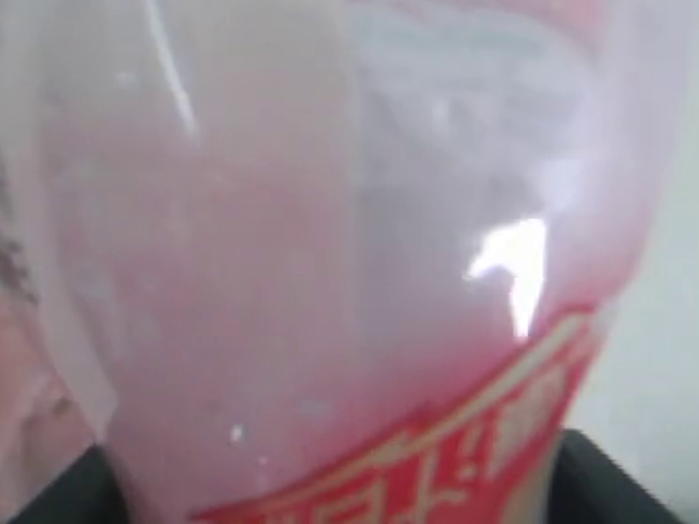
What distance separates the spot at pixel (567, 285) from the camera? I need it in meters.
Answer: 0.378
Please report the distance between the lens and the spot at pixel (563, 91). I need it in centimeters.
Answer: 34.8
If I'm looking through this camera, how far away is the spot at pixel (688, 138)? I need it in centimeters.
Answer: 40.6
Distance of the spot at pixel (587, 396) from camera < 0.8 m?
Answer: Yes.
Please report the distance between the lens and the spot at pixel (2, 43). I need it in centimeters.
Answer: 25.2
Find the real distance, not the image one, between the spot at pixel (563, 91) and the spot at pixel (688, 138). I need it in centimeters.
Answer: 9.0
